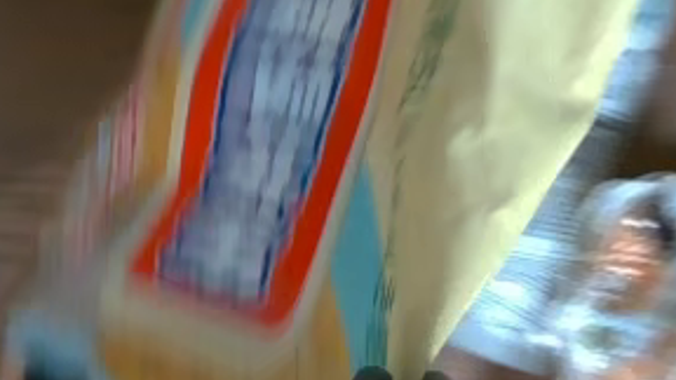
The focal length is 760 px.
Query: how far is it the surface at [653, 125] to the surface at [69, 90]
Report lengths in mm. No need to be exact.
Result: 184 mm
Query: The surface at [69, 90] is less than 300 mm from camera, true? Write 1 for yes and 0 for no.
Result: 1
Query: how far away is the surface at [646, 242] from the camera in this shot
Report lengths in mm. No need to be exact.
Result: 224 mm
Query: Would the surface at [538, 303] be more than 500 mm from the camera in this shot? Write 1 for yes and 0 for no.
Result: 0
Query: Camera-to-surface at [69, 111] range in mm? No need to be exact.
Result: 228 mm
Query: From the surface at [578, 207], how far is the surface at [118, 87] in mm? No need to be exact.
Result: 143 mm
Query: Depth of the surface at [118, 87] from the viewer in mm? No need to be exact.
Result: 227 mm
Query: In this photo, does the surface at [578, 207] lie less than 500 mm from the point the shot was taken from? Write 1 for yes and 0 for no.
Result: 1
